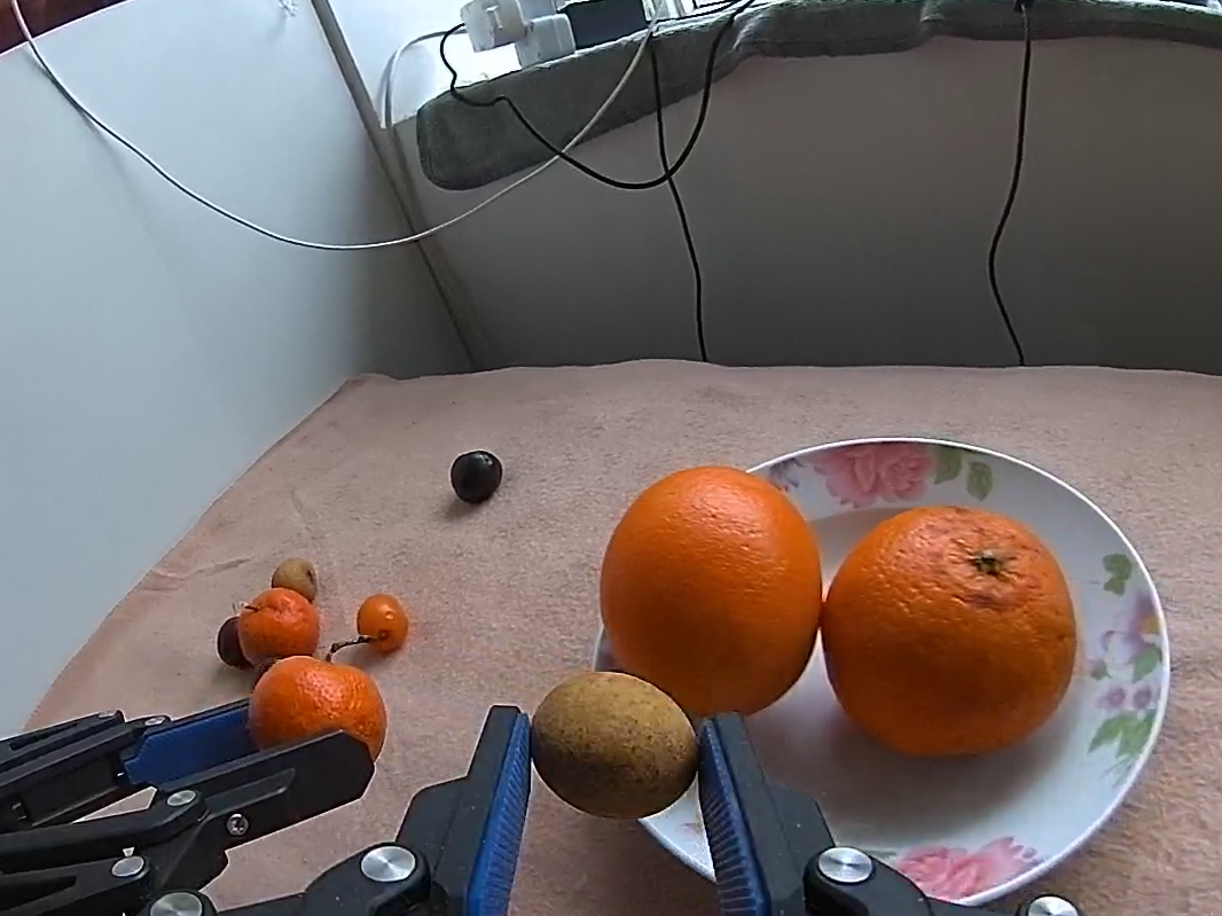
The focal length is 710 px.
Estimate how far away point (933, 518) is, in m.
0.179
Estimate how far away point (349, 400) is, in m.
0.528
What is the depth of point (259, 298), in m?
0.473
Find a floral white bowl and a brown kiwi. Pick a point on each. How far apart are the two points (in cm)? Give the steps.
Floral white bowl: at (974, 829), depth: about 15.4 cm
Brown kiwi: at (611, 741), depth: about 11.5 cm
Offset in the image plane: about 10.2 cm
Depth offset = 15.4 - 11.5 = 3.9 cm
Distance = sqrt(offset in the image plane^2 + depth offset^2) = sqrt(10.2^2 + 3.9^2) = 10.9 cm
